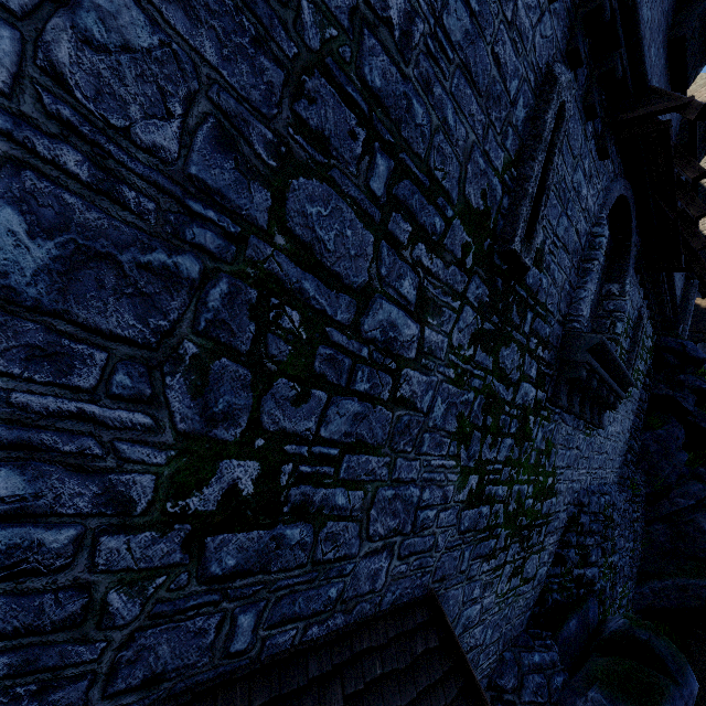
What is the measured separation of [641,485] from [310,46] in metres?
18.1

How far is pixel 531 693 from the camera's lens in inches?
260

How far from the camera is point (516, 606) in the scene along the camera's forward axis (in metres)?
6.93

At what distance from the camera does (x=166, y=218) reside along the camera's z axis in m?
1.83

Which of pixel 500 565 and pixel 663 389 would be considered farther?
pixel 663 389

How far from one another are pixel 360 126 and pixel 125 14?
4.84 ft

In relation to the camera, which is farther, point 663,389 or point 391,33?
point 663,389

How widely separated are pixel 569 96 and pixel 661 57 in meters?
4.04

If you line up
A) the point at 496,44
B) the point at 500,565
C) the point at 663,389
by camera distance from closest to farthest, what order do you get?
the point at 496,44 → the point at 500,565 → the point at 663,389

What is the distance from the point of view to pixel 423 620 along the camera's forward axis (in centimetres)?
411

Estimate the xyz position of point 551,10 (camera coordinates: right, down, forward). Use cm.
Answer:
(240, -415, 428)

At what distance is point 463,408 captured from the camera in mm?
4289

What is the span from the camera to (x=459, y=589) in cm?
499

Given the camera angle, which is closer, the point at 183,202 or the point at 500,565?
the point at 183,202

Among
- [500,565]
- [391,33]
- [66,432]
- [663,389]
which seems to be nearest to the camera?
[66,432]

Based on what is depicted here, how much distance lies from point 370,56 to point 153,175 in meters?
1.86

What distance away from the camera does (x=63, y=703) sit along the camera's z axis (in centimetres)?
185

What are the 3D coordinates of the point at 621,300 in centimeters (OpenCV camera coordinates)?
(669, -130, 879)

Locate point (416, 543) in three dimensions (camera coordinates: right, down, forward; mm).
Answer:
(720, 2160, 4008)

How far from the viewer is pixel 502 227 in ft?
14.0

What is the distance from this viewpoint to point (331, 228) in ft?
8.38

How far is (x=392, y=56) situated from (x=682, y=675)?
1223cm

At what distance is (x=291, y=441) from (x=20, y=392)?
5.03 ft
